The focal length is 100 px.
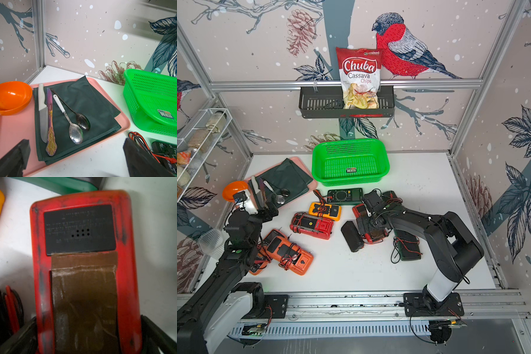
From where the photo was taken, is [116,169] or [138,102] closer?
[116,169]

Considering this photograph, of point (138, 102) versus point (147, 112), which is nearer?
point (147, 112)

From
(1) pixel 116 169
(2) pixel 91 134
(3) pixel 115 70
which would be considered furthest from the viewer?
(3) pixel 115 70

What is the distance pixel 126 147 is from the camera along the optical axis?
0.098 m

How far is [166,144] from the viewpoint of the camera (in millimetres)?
309

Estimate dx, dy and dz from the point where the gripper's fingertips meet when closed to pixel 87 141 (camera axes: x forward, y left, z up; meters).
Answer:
(0.174, -0.006, -0.084)

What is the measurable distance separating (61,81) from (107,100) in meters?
0.203

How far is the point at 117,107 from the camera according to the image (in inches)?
15.33

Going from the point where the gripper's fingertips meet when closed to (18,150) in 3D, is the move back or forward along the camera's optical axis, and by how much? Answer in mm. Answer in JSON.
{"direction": "back", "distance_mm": 22}

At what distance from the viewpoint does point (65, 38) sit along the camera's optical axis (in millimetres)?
485

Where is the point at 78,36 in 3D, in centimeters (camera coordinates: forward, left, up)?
(47.9, 5.0, 23.8)

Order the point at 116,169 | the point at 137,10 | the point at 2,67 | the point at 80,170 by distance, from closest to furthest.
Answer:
the point at 80,170
the point at 116,169
the point at 2,67
the point at 137,10

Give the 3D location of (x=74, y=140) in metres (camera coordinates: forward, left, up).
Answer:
(0.260, 0.039, -0.126)

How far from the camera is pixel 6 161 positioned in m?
0.061

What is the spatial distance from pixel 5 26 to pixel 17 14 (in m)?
0.073

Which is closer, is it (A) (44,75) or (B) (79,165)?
(B) (79,165)

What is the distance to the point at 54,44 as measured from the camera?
0.503 metres

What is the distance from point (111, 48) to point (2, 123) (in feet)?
1.660

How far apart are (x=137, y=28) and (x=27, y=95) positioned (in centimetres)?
50.5

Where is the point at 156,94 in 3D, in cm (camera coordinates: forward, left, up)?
(50.9, -31.7, -2.8)

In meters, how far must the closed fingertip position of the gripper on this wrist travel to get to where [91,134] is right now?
0.207

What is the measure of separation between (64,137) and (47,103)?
0.121 meters

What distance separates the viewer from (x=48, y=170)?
0.207 m

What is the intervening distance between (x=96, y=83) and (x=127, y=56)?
205 millimetres

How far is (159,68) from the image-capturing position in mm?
540

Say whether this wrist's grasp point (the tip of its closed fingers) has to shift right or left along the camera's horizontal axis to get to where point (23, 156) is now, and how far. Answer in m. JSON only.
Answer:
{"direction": "left", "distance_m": 0.044}

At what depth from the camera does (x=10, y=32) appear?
0.311 meters
